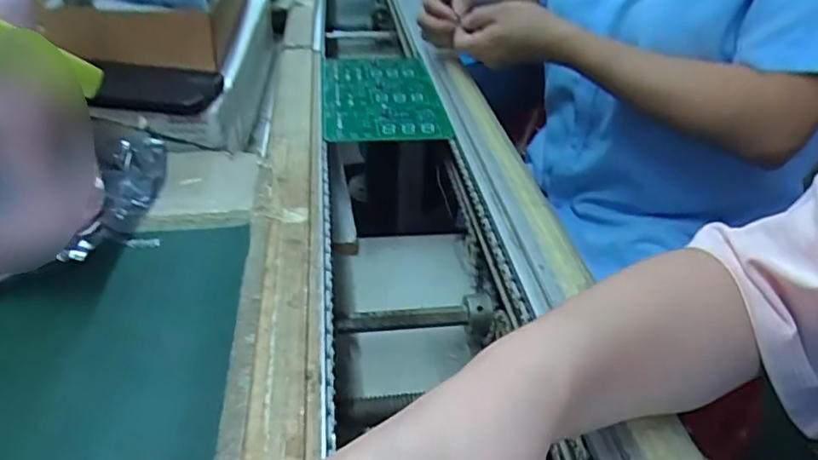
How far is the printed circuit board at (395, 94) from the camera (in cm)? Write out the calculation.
Edges: (322, 109), (444, 107)
Actual size ≈ 13.5 cm
Apparent size = sqrt((444 - 322)^2 + (109 - 107)^2) = 122 px
Focal length ≈ 580 px
Distance from the camera = focal length * actual size / apparent size = 580 * 13.5 / 122 = 64.2 cm
